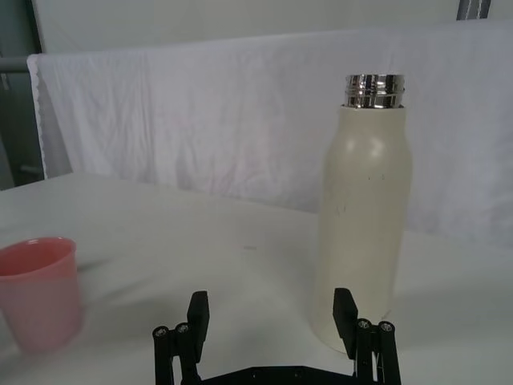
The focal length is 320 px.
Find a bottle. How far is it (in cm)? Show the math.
Position in the image: (367, 166)
Edges: (320, 207), (404, 217)
Size in pixels = sqrt((404 - 320)**2 + (217 - 207)**2) = 85 px
Real size ~ 6.2 cm
Distance = focal length * real size / size in pixels = 320 * 6.2 / 85 = 23.3 cm
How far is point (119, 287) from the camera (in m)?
0.369
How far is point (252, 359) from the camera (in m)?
0.270
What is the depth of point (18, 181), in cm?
140.8
